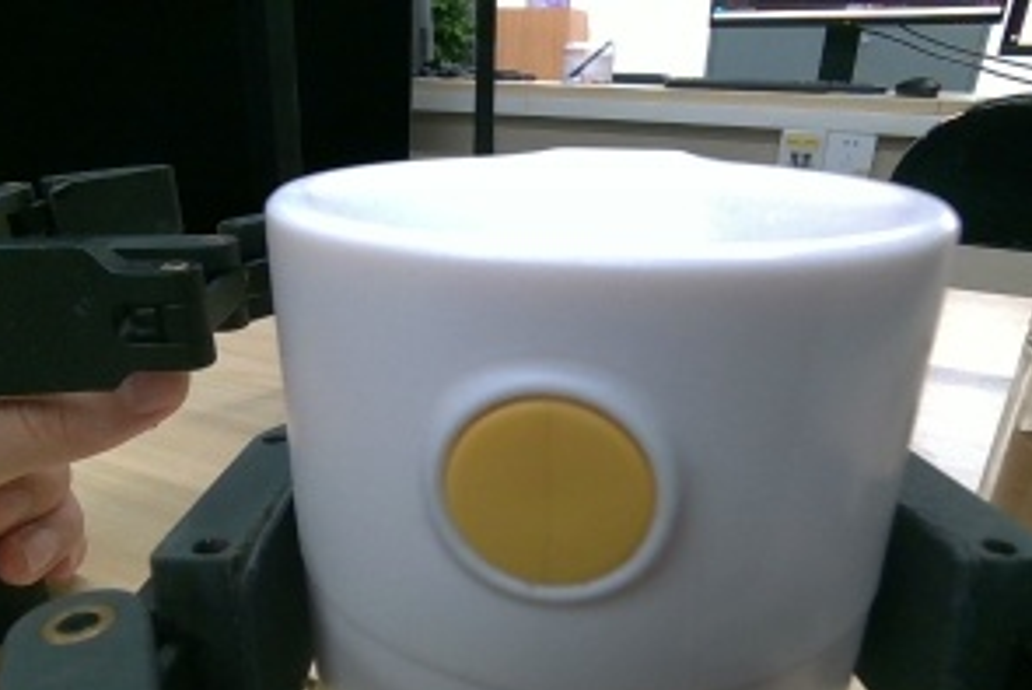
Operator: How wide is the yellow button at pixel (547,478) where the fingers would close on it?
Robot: 1.6 centimetres
